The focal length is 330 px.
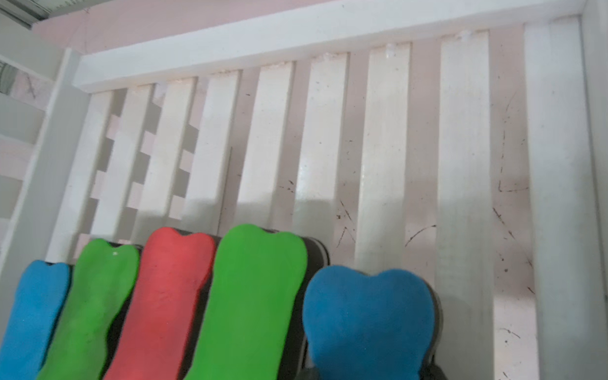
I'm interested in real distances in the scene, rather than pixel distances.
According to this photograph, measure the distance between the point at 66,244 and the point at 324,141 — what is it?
160 millimetres

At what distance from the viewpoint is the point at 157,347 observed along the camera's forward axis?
0.135 meters

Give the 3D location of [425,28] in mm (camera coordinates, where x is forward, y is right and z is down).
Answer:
(131, 51, -63)

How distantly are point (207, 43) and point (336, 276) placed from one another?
0.470ft

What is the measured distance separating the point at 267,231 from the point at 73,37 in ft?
1.877

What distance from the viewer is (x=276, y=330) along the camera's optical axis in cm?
11.4

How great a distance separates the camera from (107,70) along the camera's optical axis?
223 millimetres

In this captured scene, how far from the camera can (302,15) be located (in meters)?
0.160

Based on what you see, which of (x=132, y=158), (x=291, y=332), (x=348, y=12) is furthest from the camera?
(x=132, y=158)

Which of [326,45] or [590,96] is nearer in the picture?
[590,96]

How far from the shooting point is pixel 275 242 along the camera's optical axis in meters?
0.123

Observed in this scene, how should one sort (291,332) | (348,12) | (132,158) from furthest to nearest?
1. (132,158)
2. (348,12)
3. (291,332)

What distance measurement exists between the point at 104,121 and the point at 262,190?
0.128 m

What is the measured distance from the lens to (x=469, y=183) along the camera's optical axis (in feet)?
0.366

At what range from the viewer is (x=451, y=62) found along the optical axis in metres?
0.128

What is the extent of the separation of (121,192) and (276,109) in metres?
0.099

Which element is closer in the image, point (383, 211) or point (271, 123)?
point (383, 211)

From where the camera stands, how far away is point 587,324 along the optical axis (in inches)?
3.32

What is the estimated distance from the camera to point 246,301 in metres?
0.121

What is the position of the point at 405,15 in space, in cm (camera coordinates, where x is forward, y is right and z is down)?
(13.4, 4.3, -6.8)

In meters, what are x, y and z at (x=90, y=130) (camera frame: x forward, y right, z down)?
(0.230, -0.126, -0.034)

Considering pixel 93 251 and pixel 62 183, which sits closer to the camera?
pixel 93 251

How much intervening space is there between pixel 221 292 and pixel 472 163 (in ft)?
0.336
